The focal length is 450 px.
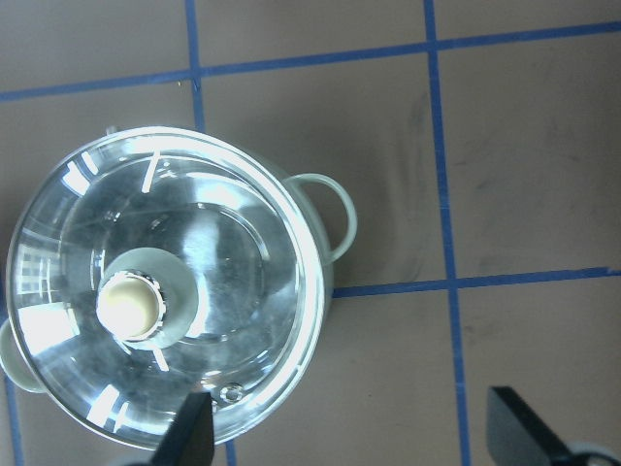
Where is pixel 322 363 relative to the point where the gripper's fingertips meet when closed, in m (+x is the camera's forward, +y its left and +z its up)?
(0.305, 0.004, -0.078)

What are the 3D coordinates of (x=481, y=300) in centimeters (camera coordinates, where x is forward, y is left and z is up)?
(45.2, -16.6, -7.1)

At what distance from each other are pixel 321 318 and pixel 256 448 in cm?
23.0

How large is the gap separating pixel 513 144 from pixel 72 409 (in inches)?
17.89

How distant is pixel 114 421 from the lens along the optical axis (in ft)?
1.145

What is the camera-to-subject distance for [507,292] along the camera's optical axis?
17.70 inches

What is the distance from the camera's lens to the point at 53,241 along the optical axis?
1.172ft

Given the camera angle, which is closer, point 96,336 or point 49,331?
point 49,331

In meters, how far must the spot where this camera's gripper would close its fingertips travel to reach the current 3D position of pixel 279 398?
0.184

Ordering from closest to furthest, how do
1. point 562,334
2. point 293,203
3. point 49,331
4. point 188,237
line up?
1. point 293,203
2. point 49,331
3. point 188,237
4. point 562,334

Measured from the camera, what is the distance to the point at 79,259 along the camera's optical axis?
380mm

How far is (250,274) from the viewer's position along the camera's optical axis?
0.416 metres

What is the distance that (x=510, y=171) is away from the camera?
1.461 ft

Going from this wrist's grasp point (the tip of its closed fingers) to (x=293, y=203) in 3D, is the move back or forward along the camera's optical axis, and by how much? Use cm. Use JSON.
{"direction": "forward", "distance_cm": 16.6}

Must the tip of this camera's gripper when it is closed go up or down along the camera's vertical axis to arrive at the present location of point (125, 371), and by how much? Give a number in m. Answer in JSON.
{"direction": "down", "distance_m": 0.060}

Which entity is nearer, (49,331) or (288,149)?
(49,331)

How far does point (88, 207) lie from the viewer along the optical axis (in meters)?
0.370

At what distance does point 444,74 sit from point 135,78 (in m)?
0.317

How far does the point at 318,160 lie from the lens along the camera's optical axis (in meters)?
0.457

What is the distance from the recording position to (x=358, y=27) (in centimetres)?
45.0

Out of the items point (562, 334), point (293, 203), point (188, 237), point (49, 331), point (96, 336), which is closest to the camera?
point (293, 203)

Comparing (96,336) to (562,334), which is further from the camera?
(562,334)

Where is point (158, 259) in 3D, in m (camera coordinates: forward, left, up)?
(0.299, 0.105, -0.020)

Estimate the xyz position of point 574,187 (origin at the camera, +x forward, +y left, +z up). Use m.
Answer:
(0.442, -0.255, 0.042)

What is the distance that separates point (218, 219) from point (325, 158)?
125mm

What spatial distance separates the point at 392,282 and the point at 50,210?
1.024 feet

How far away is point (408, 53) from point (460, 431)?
386 millimetres
